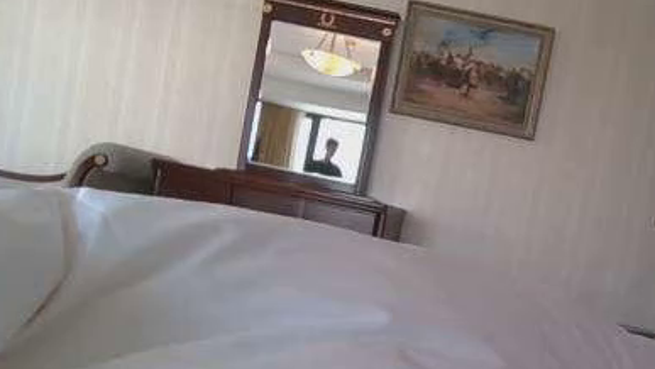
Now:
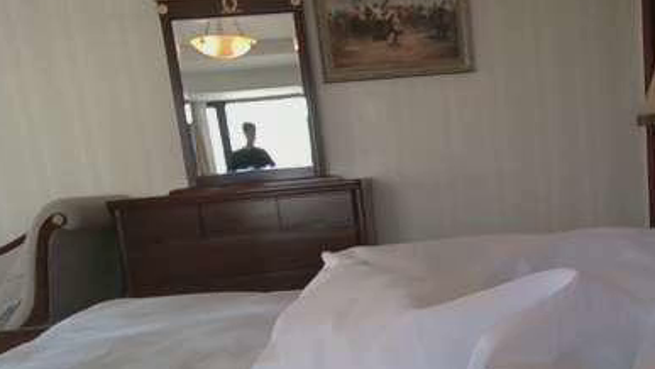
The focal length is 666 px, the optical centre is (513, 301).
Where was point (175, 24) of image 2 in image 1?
[274, 24]
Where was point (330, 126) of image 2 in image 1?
[383, 152]
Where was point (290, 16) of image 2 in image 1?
[378, 44]
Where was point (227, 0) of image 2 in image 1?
[326, 15]
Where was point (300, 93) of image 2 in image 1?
[364, 115]
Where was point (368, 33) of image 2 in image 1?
[444, 78]
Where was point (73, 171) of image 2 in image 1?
[141, 126]
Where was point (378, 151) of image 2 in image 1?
[419, 187]
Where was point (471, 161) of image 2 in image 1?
[504, 222]
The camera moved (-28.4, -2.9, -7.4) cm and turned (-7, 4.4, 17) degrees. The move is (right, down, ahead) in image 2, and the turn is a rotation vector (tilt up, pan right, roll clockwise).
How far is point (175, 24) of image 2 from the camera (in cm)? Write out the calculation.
In image 1: (274, 24)
Lens distortion: small
Without the rotation = (274, 24) rotated by (7, -4.4, -17) degrees = (109, 12)
Disparity in x = 109 - 175 = -66 px
Pixels from centre = 109 - 513 = -404 px
Depth = (focal length * move right - pixels from centre * move ahead) / disparity = (666 * (-28.4) - (-404) * (-7.4)) / (-66) = (-18914.4 - 2989.6) / (-66) = -21904 / (-66) = 331.9 cm
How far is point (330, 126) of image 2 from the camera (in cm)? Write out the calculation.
In image 1: (383, 152)
Lens distortion: small
Without the rotation = (383, 152) rotated by (7, -4.4, -17) degrees = (272, 116)
Disparity in x = 272 - 330 = -58 px
Pixels from centre = 272 - 513 = -241 px
Depth = (focal length * move right - pixels from centre * move ahead) / disparity = (666 * (-28.4) - (-241) * (-7.4)) / (-58) = (-18914.4 - 1783.4) / (-58) = -20697.8 / (-58) = 356.9 cm
